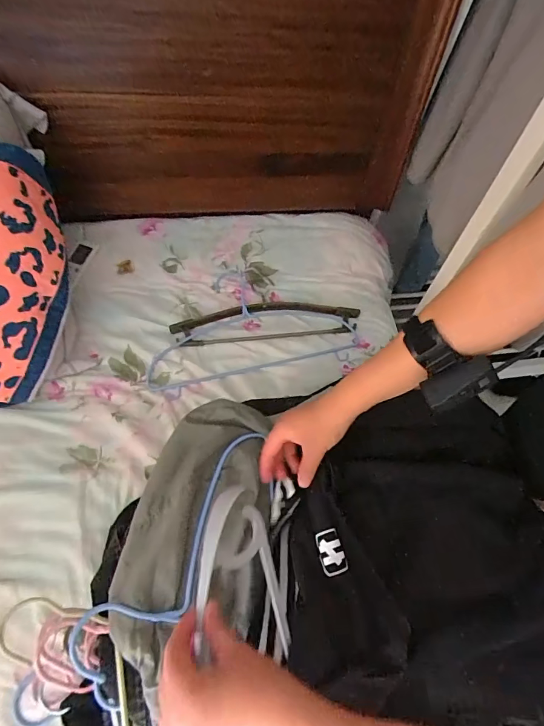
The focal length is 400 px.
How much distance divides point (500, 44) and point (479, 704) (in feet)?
3.119

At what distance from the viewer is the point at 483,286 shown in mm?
369

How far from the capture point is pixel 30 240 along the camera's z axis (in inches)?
25.21

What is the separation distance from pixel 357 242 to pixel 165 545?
792 millimetres

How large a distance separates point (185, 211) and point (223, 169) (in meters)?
0.148

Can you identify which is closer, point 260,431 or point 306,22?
point 260,431

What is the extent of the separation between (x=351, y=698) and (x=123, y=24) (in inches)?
37.12

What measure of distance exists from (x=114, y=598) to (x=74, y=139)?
754 millimetres

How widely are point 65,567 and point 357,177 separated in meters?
0.957

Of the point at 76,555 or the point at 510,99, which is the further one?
the point at 510,99

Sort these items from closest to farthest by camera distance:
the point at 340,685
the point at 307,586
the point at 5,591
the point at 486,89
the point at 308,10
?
the point at 340,685 < the point at 307,586 < the point at 5,591 < the point at 308,10 < the point at 486,89

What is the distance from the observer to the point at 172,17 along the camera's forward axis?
1.915ft

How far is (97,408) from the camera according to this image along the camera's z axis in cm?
71.6

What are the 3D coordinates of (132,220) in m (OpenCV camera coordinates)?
(-0.317, -0.324, 0.898)

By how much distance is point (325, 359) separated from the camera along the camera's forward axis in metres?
0.820

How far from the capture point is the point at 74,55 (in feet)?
2.213

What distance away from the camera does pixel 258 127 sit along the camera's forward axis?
0.757 m

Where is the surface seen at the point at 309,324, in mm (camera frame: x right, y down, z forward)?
(80, -83, 849)

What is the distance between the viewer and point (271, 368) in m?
0.805

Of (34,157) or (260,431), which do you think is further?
(34,157)

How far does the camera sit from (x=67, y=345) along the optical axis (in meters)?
0.748

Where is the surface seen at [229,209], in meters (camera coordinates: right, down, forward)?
(-0.101, -0.362, 0.935)

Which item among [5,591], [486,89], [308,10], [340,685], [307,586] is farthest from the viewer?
[486,89]
